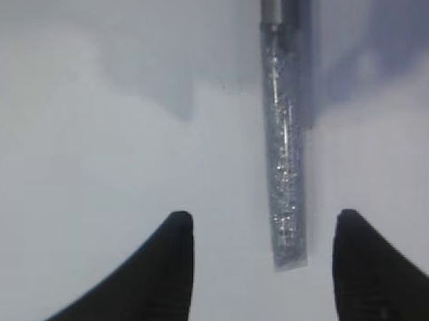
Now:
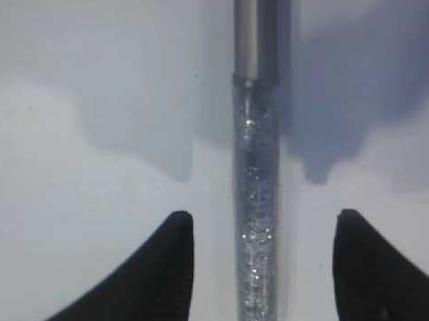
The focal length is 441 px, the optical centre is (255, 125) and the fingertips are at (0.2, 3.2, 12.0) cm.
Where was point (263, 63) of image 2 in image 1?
[286, 9]
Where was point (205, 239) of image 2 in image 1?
[241, 171]
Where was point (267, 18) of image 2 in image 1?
out of view
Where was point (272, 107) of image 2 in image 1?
[294, 48]
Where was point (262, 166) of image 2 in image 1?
[288, 101]
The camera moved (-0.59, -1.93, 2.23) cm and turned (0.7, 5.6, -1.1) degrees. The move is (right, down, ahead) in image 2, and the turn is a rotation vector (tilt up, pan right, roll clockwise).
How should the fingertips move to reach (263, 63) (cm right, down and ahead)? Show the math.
In image 1: (286, 9)
Lens distortion: small
Without the rotation = (286, 9) rotated by (-0.7, -5.6, 1.1) degrees = (245, 15)
Shift in y = 15 - 63 = -48 px
Pixels from centre = 15 - 125 = -110 px
Depth = (focal length * move down - pixels from centre * move ahead) / shift = (441 * (-1.93) - (-110) * 2.23) / (-48) = (-851.13 - (-245.3)) / (-48) = -605.83 / (-48) = 12.6 cm
Right of the camera = (x - centre x) * depth / focal length = (263 - 255) * 12.6 / 441 = 0.2 cm
Down from the camera = (y - centre y) * depth / focal length = (63 - 125) * 12.6 / 441 = -1.8 cm
Offset = (right, down, depth) - fingertips = (0.2, -1.8, 12.6) - (0.2, 3.2, 12.0) = (0.0, -5.0, 0.6) cm
Between the fingers? no
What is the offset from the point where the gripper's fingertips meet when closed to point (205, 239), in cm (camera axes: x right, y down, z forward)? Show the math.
In image 1: (241, 171)
Lens distortion: small
Without the rotation = (241, 171) rotated by (-0.7, -5.6, 1.1) degrees = (197, 176)
Shift in y = 176 - 239 = -63 px
Pixels from centre = 176 - 125 = 51 px
Depth = (focal length * move down - pixels from centre * move ahead) / shift = (441 * (-1.93) - 51 * 2.23) / (-63) = (-851.13 - 113.73) / (-63) = -964.86 / (-63) = 15.3 cm
Right of the camera = (x - centre x) * depth / focal length = (205 - 255) * 15.3 / 441 = -1.7 cm
Down from the camera = (y - centre y) * depth / focal length = (239 - 125) * 15.3 / 441 = 4.0 cm
Offset = (right, down, depth) - fingertips = (-1.7, 4.0, 15.3) - (0.2, 3.2, 12.0) = (-1.9, 0.8, 3.3) cm
Between the fingers? no
